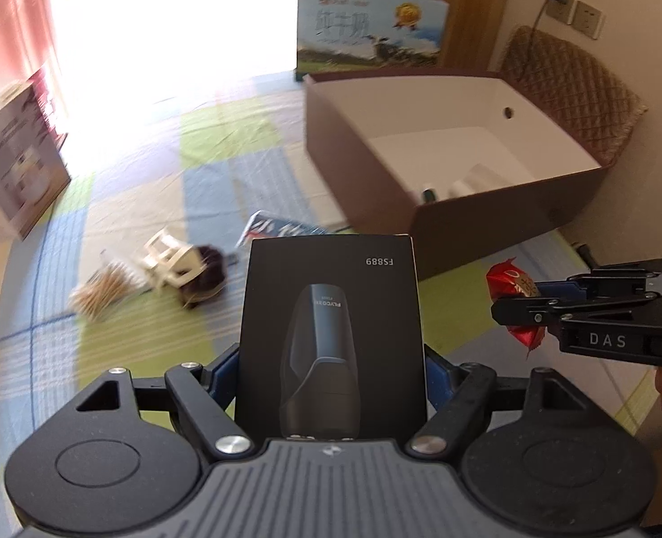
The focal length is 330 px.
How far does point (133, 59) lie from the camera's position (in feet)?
3.099

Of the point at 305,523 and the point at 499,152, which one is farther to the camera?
the point at 499,152

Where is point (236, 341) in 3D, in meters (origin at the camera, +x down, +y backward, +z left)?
(0.065, -0.289, 0.085)

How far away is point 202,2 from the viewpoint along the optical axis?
888 millimetres

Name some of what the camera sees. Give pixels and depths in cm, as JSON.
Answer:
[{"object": "flat black cardboard box", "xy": [331, 323], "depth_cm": 12.9}, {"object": "checked desk", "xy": [127, 323], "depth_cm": 28.7}]

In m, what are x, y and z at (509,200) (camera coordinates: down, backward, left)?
(-0.062, -0.271, -0.163)

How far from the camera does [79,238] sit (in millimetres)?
337

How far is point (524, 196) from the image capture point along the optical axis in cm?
27.4

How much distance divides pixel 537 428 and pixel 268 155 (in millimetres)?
448

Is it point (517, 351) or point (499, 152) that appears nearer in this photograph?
point (517, 351)

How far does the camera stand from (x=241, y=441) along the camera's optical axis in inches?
2.45

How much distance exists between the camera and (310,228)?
33.2 centimetres

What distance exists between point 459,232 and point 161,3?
53.56 inches

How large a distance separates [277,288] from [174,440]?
0.292 feet

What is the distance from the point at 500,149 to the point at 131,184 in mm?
586

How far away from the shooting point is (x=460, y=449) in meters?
0.061

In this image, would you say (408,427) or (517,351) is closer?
(408,427)

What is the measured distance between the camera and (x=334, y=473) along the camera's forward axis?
2.09 inches
